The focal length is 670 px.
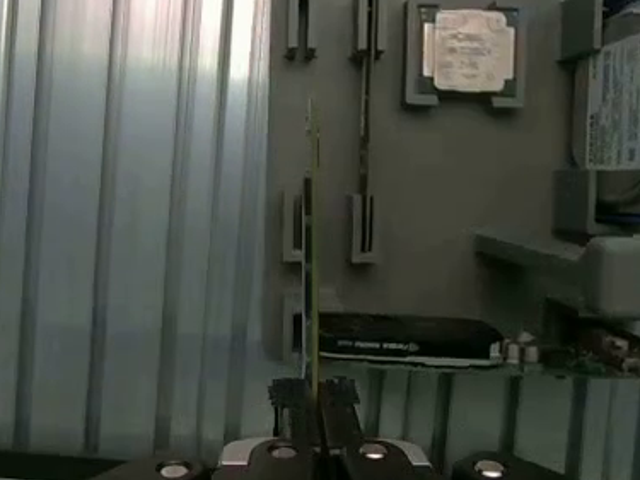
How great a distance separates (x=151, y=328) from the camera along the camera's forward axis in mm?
374

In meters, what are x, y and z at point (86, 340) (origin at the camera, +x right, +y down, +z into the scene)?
(-0.131, 0.056, 0.371)

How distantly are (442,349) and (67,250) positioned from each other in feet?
0.681

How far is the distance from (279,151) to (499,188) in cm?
12.3

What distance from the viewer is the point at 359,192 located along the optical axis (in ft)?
1.205

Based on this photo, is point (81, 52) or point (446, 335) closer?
point (446, 335)

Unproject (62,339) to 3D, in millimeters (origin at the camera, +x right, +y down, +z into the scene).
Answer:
(-144, 55, 370)

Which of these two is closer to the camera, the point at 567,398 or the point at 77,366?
the point at 77,366

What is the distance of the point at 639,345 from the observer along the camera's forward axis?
322 millimetres

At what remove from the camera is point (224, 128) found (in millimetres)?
369

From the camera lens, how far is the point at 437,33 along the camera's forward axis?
1.159ft

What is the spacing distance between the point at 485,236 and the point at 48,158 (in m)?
0.242

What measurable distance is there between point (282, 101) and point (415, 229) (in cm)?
10.1

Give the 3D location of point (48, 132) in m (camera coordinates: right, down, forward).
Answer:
(-0.150, -0.059, 0.360)

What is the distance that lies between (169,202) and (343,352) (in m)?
0.134

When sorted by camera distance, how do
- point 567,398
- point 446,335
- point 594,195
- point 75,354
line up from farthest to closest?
1. point 567,398
2. point 75,354
3. point 594,195
4. point 446,335

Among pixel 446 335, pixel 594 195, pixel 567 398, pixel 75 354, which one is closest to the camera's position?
pixel 446 335

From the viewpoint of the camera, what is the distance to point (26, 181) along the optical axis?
0.361 metres

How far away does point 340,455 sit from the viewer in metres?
0.115

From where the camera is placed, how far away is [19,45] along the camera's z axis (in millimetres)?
355

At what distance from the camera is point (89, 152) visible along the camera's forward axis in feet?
1.190

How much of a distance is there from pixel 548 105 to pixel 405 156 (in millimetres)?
85
